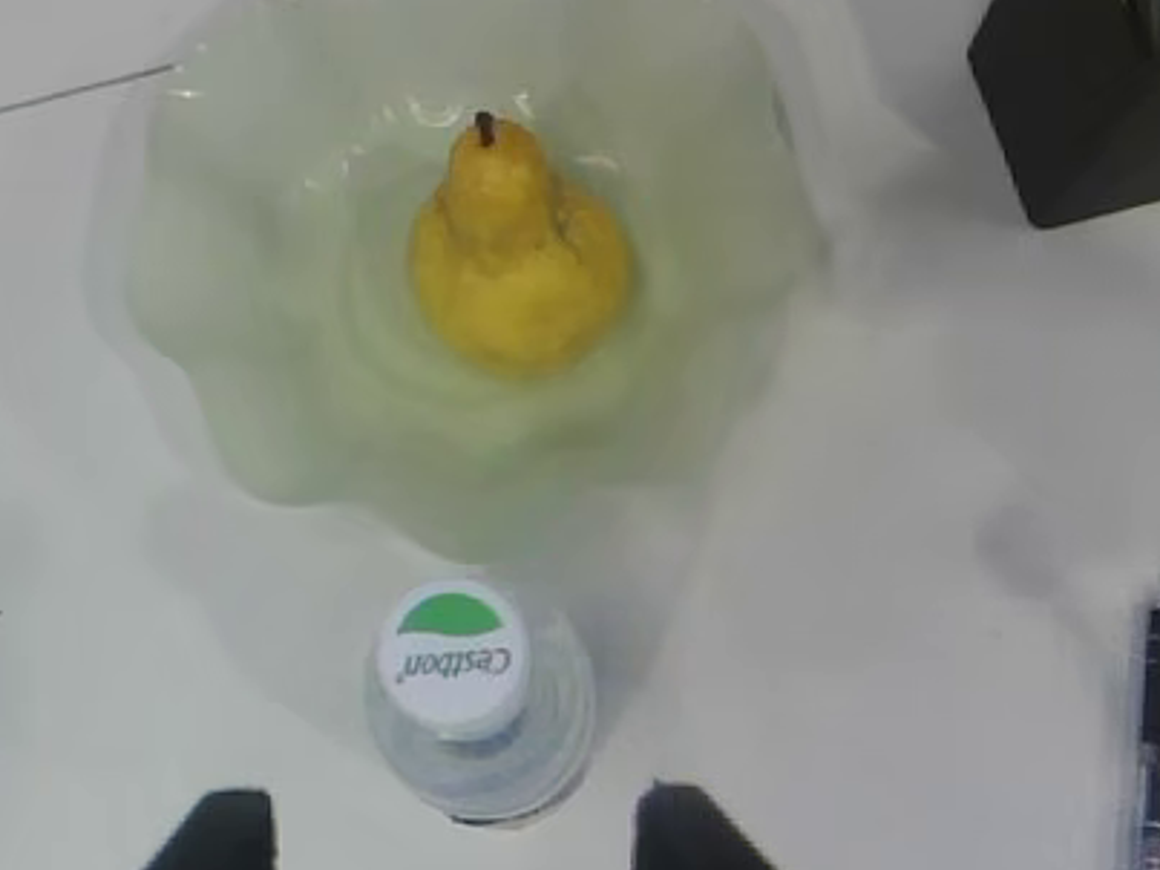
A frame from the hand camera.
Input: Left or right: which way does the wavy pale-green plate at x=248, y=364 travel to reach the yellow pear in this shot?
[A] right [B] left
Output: A
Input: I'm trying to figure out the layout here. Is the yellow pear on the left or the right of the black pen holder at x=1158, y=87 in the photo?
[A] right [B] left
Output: B
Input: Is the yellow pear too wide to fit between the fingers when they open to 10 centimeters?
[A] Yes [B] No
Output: B
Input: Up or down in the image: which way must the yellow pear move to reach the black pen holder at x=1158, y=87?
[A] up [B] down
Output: A
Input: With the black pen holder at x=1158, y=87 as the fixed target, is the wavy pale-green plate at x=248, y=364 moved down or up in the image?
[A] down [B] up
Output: B
